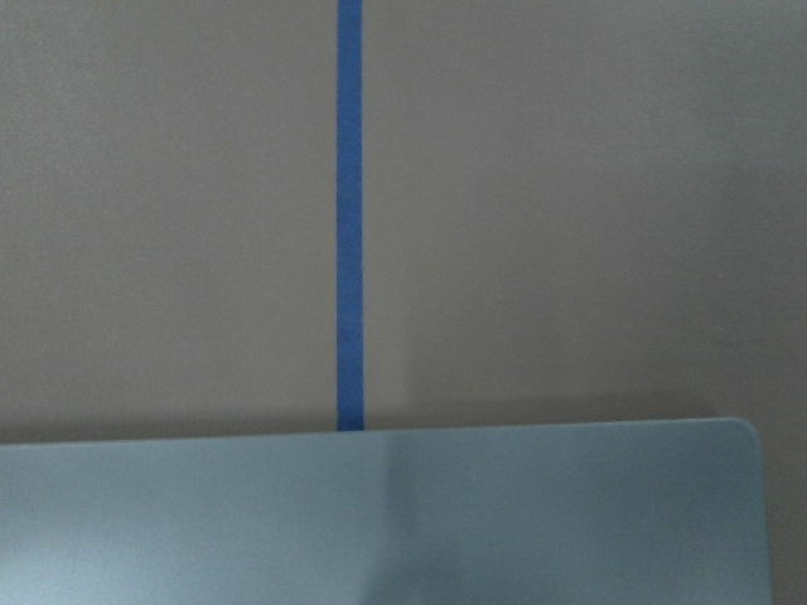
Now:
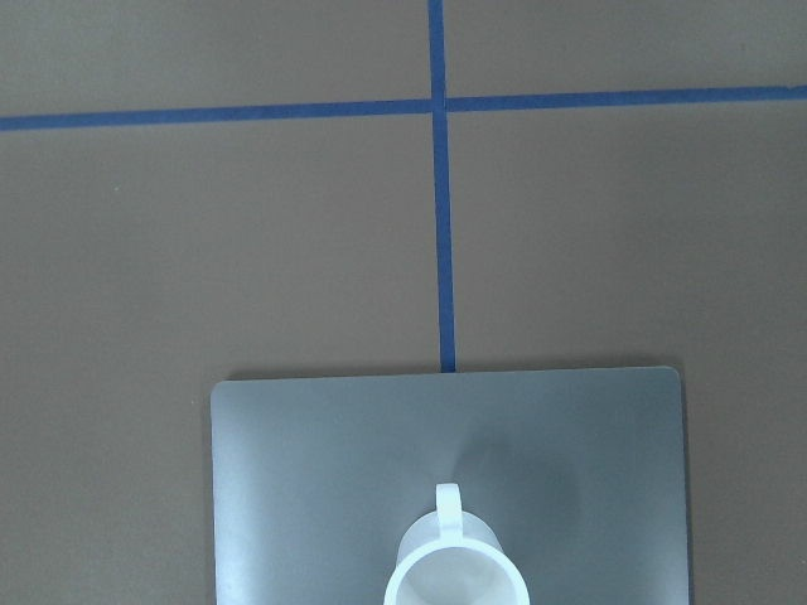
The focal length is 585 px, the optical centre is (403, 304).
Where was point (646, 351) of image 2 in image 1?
[694, 390]
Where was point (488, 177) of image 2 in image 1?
[426, 93]
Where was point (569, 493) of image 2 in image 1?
out of view
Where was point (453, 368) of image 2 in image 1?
[359, 423]
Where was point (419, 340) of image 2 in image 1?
[300, 370]
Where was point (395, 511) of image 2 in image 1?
out of view
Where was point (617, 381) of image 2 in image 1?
[652, 443]
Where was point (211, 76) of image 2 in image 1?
out of view
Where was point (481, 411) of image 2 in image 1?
[410, 502]
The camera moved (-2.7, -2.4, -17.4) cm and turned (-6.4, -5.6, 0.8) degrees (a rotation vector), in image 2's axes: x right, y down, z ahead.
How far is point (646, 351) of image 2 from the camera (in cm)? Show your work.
In image 1: (694, 390)
Lens distortion: small
Corrected for the turn = (694, 390) rotated by (6.4, 5.6, -0.8) degrees = (767, 322)
Disparity in x = 767 - 646 = 121 px
Pixels from centre = 767 - 403 = 364 px
Depth = (focal length * move right - pixels from centre * move ahead) / disparity = (585 * (-2.7) - 364 * (-17.4)) / 121 = (-1579.5 - (-6333.6)) / 121 = 4754.1 / 121 = 39.3 cm
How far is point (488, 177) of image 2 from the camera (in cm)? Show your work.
In image 1: (426, 93)
Lens distortion: small
Corrected for the turn = (426, 93) rotated by (6.4, 5.6, -0.8) degrees = (483, 13)
Disparity in y = 13 - 177 = -164 px
Pixels from centre = 13 - 304 = -291 px
Depth = (focal length * move down - pixels from centre * move ahead) / disparity = (585 * (-2.4) - (-291) * (-17.4)) / (-164) = (-1404 - 5063.4) / (-164) = -6467.4 / (-164) = 39.4 cm
